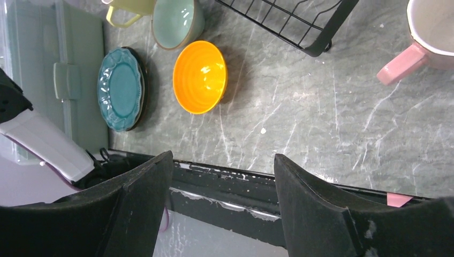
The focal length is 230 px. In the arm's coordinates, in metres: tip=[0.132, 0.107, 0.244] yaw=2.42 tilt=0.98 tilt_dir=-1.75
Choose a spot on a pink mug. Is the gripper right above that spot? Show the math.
Pink mug: at (429, 52)
Going straight down, the gripper lands at: (326, 130)
Gap right in the image ≈ 0.106 m
Gap up in the image ≈ 0.076 m
Image right, in the arm's axes = (cos(yaw), sin(yaw)) = (cos(2.42), sin(2.42)) = (-0.751, 0.661)
Image up, in the arm's axes = (-sin(yaw), cos(yaw)) = (-0.661, -0.751)
Move = gap right × image right + gap up × image up = 0.106 × (-0.751, 0.661) + 0.076 × (-0.661, -0.751) = (-0.130, 0.013) m
Target = tip + move = (0.132, 0.107) + (-0.130, 0.013) = (0.002, 0.120) m
Length of the move = √((-0.130)² + 0.013²) = 0.131 m
Lined up (within 0.02 m)? 0.131 ≥ 0.02, so no
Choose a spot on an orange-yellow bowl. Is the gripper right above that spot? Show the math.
Orange-yellow bowl: at (201, 76)
Going straight down, the gripper lands at: (326, 130)
Gap right in the image ≈ -0.222 m
Gap up in the image ≈ 0.093 m
Image right, in the arm's axes = (cos(yaw), sin(yaw)) = (cos(2.42), sin(2.42)) = (-0.751, 0.661)
Image up, in the arm's axes = (-sin(yaw), cos(yaw)) = (-0.661, -0.751)
Move = gap right × image right + gap up × image up = -0.222 × (-0.751, 0.661) + 0.093 × (-0.661, -0.751) = (0.105, -0.217) m
Target = tip + move = (0.132, 0.107) + (0.105, -0.217) = (0.237, -0.110) m
Length of the move = √(0.105² + (-0.217)²) = 0.241 m
Lined up (within 0.02 m)? 0.241 ≥ 0.02, so no
